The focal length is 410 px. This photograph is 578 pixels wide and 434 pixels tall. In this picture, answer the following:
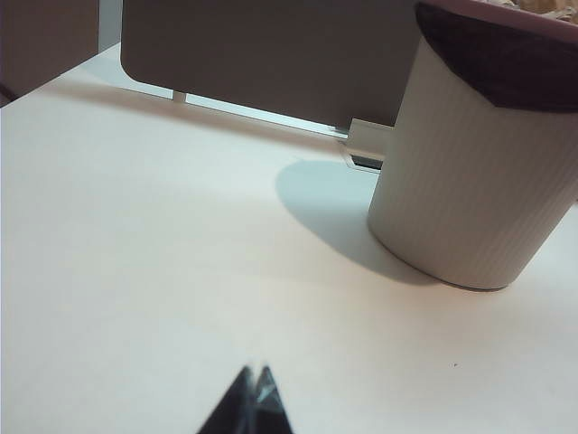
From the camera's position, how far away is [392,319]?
1.218ft

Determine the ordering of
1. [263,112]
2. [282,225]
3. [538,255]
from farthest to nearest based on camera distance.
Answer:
[263,112], [538,255], [282,225]

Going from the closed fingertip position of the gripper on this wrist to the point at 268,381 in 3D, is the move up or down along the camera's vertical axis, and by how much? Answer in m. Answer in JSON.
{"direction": "down", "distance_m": 0.074}

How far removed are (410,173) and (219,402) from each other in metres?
0.293

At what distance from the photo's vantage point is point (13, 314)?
27.8 centimetres

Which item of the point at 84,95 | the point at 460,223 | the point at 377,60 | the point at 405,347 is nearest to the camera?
the point at 405,347

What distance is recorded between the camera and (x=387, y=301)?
1.289 ft

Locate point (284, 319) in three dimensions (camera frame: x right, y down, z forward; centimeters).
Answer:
(-1.0, 8.4, 33.7)

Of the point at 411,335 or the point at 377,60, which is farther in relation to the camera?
the point at 377,60

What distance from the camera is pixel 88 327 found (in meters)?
0.284

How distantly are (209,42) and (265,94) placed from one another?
0.127 meters

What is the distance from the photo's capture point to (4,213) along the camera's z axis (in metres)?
0.367

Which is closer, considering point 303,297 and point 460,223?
point 303,297

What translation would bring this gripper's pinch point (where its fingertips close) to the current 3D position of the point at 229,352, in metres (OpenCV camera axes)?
(-0.039, 0.059, 0.201)

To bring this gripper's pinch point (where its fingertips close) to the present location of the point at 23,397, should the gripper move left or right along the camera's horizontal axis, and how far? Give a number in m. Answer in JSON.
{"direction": "left", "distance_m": 0.145}

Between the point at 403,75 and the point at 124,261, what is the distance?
0.604m

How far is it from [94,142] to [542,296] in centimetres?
57.9

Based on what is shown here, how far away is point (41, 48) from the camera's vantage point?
205.9 cm

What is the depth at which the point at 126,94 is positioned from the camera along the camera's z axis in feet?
2.379

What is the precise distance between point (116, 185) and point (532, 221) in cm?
43.3

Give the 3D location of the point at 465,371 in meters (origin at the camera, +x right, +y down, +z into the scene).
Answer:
(0.138, 0.125, 0.338)

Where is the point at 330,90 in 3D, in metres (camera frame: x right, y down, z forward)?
(0.061, -0.234, 0.756)

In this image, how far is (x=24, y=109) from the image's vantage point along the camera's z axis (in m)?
0.567

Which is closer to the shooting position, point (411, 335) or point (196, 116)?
point (411, 335)

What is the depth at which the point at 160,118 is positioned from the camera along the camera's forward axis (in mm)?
664

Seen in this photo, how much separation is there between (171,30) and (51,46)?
5.622 ft

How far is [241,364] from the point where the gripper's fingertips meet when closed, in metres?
0.206
